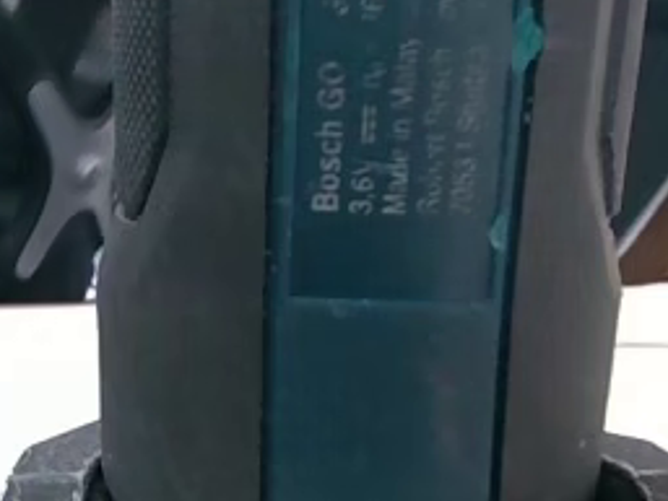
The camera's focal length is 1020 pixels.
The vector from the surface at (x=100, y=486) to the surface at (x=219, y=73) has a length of 3.4 cm.
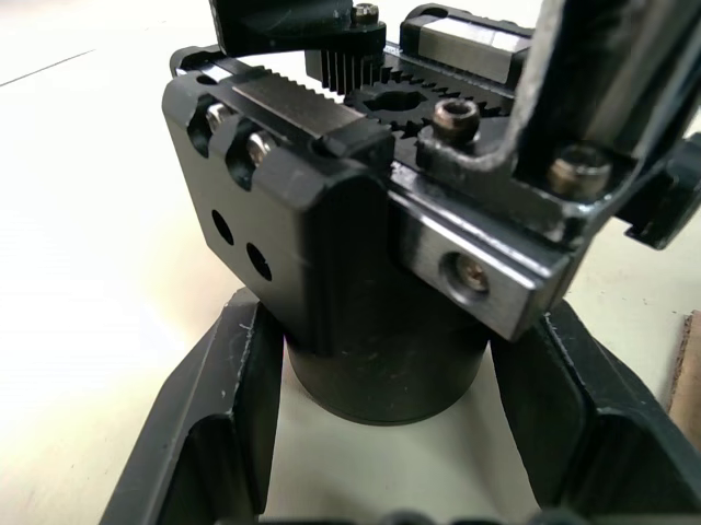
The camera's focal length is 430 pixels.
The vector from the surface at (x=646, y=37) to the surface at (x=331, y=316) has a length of 4.4 cm.
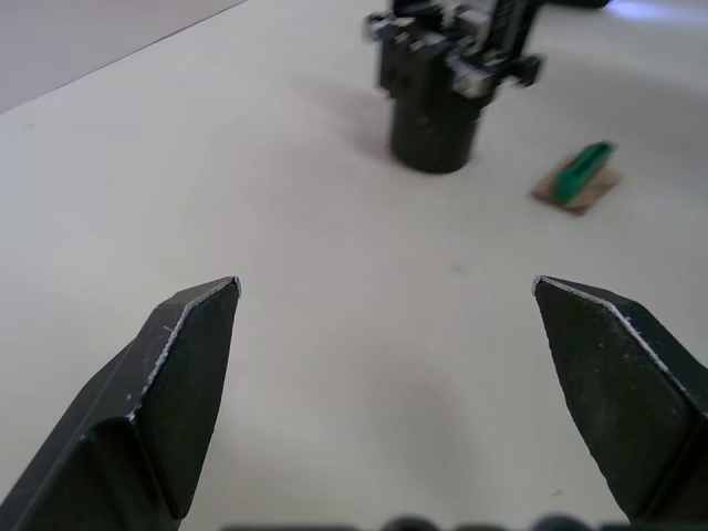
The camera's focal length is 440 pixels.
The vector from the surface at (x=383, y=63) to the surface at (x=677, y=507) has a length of 20.4 cm.
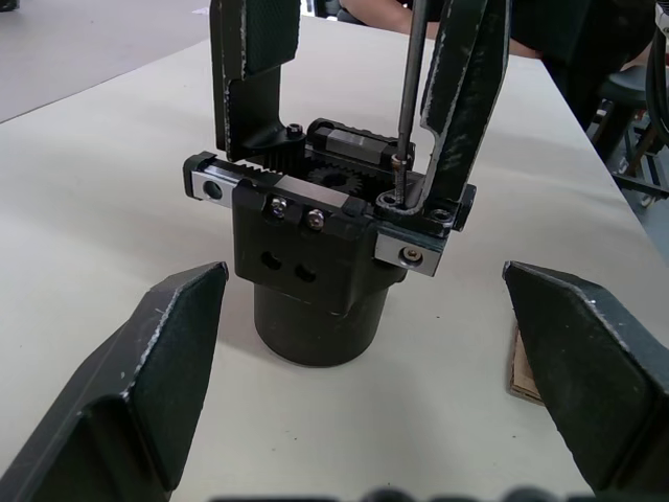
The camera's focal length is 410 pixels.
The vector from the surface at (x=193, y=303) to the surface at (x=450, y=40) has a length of 6.9 cm.
